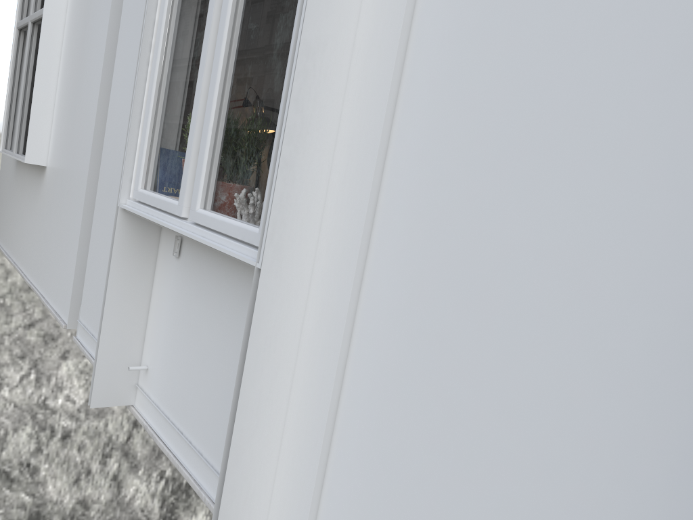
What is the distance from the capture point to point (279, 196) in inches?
54.7

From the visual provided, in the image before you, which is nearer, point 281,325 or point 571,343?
point 571,343

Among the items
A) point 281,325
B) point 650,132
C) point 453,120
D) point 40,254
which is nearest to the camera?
point 650,132

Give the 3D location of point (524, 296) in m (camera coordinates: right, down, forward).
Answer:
(0.31, 0.07, 1.04)

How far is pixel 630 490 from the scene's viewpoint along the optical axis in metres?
0.88

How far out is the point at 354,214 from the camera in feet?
4.52

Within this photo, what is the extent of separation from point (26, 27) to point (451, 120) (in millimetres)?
4377

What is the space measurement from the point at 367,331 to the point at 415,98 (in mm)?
521

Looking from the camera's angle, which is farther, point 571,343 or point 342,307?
point 342,307

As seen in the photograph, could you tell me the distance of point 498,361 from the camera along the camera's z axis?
1.07m

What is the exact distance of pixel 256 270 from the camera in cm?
142

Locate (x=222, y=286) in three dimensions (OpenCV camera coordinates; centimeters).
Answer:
(-40, 9, 191)

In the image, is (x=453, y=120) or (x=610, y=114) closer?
(x=610, y=114)

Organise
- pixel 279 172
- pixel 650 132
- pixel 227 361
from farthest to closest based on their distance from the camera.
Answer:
pixel 227 361, pixel 279 172, pixel 650 132

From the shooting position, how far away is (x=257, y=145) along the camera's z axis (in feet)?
5.16

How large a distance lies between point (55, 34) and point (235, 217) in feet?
9.87

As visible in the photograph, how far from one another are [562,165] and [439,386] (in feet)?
1.56

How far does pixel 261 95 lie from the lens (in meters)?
1.58

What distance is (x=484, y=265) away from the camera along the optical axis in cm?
111

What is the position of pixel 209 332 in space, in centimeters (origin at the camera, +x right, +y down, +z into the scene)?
(-45, 24, 196)

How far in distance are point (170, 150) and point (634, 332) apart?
5.28 ft

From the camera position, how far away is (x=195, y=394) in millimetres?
2001

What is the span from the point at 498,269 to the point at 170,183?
1292mm
